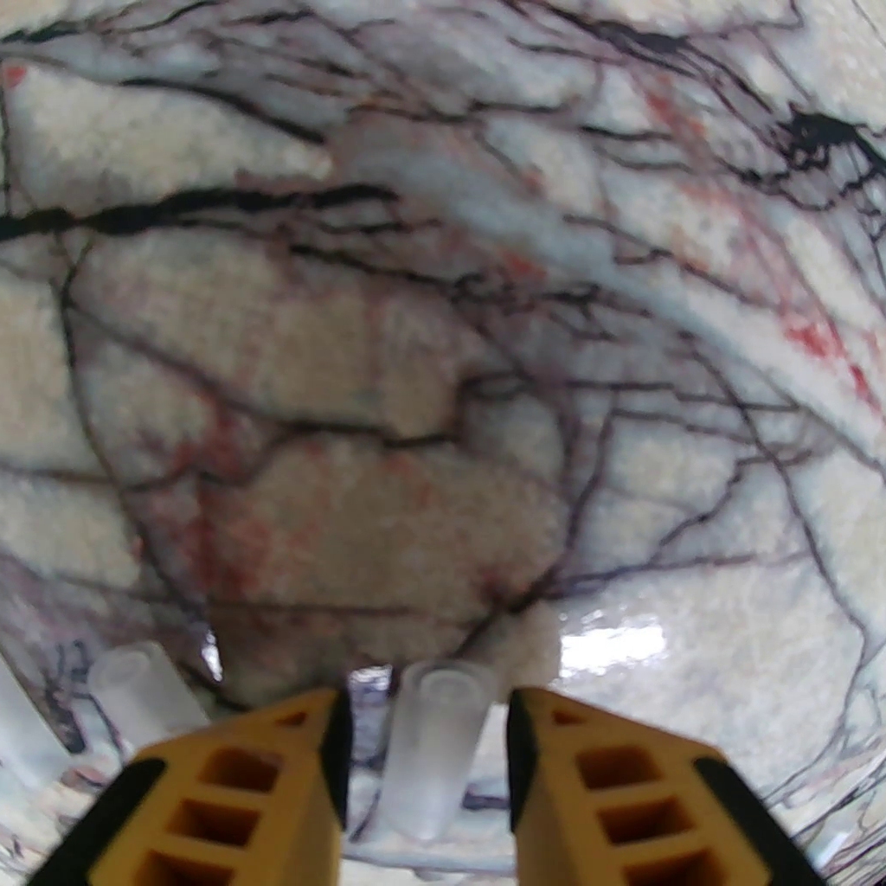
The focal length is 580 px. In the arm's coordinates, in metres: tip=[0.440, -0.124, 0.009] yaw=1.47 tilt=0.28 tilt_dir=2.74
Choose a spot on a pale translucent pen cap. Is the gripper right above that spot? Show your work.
Pale translucent pen cap: pixel (433, 744)
Spot straight below the gripper: (400, 691)
Offset right in the picture ≈ 0.005 m
Offset up in the picture ≈ -0.009 m
Picture right, in the arm's axes = (cos(yaw), sin(yaw)) = (cos(1.47), sin(1.47)) = (0.101, 0.995)
Picture up, in the arm's axes = (-sin(yaw), cos(yaw)) = (-0.995, 0.101)
Move = offset right × picture right + offset up × picture up = 0.005 × (0.101, 0.995) + (-0.009) × (-0.995, 0.101) = (0.009, 0.004) m
Goal = tip + move = (0.440, -0.124) + (0.009, 0.004) = (0.449, -0.120) m
Distance to move = √(0.009² + 0.004²) = 0.010 m
Lined up (within 0.02 m)? 0.010 < 0.02, so yes
